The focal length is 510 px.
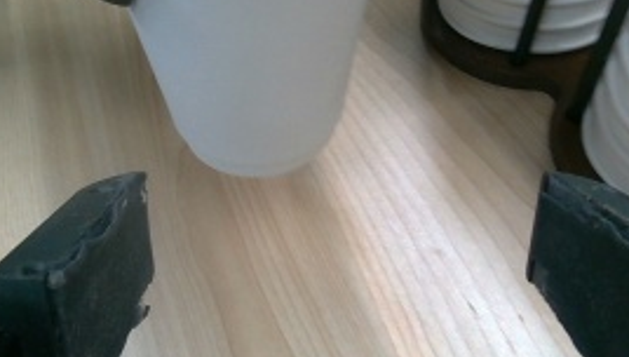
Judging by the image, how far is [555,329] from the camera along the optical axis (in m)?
0.19

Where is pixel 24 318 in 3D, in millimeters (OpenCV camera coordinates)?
(-36, 18, 63)

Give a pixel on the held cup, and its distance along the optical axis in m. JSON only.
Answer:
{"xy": [256, 22], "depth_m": 0.128}

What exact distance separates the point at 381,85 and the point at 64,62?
18.8 centimetres

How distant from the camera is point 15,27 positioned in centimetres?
32.1

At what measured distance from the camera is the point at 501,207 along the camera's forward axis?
0.21 m

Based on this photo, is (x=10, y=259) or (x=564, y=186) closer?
(x=10, y=259)

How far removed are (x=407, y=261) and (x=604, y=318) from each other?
5.14 inches

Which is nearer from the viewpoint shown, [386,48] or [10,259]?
[10,259]

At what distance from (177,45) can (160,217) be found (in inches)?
4.50

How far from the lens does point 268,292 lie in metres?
0.21

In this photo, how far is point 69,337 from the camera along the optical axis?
6.5 cm

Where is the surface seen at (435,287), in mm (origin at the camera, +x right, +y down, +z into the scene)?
(47, 43, 201)

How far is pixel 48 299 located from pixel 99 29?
0.28 metres

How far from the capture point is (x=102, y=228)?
7.5 cm

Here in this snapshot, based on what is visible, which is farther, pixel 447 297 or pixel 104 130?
pixel 104 130

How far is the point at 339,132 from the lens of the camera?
0.24 meters

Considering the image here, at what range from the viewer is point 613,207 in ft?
0.26

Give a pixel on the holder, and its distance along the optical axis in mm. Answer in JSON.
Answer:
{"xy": [569, 83], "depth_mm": 226}
